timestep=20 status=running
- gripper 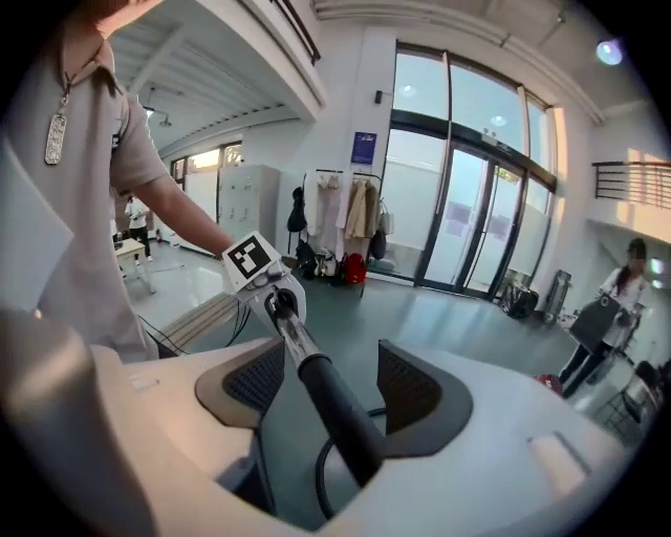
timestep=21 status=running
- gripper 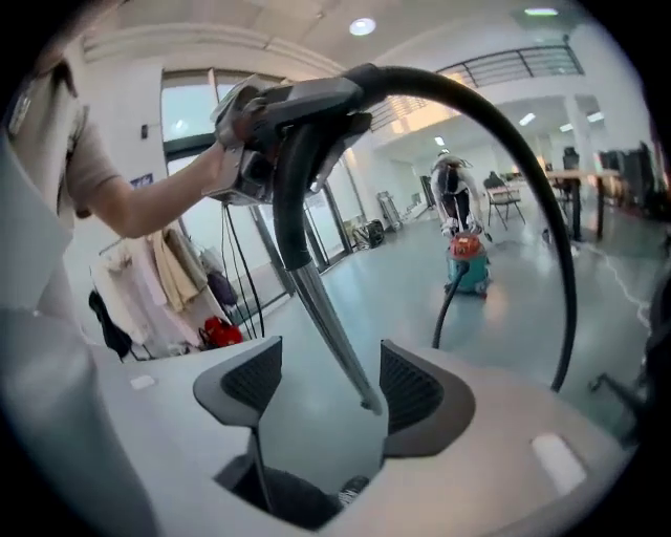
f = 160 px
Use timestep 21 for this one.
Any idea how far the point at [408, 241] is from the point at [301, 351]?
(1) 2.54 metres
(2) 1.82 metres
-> 1
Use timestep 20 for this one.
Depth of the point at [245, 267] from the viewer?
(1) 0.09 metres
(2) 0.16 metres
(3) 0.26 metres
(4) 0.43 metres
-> 3
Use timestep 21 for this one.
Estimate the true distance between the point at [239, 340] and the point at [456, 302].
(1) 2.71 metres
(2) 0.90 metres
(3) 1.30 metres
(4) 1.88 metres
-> 4
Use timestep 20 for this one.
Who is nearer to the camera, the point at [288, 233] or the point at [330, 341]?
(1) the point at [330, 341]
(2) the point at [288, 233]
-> 1
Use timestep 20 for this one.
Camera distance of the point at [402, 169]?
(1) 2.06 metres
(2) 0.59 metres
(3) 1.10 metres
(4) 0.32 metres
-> 1
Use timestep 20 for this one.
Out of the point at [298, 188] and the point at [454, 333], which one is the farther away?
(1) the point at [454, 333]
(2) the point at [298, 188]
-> 2
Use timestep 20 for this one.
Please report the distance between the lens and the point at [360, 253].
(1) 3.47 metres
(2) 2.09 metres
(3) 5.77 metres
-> 2
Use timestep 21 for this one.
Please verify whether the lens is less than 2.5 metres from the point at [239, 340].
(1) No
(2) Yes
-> 2
